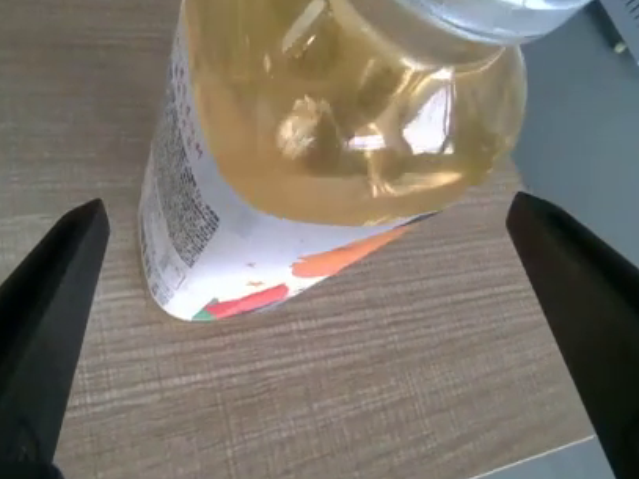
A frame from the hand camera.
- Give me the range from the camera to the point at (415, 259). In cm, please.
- 25.8 cm.
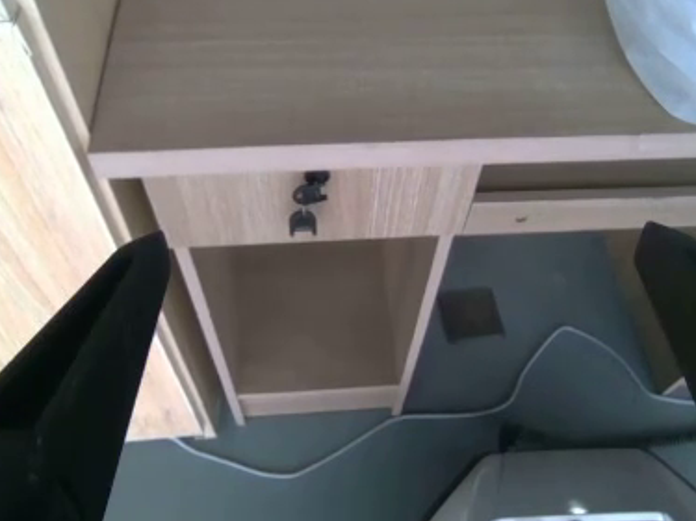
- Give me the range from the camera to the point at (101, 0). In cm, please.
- 50.9 cm.
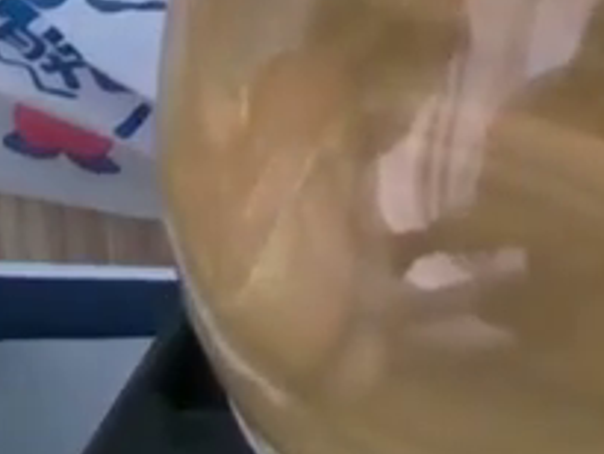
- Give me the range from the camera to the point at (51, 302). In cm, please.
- 18.8 cm.
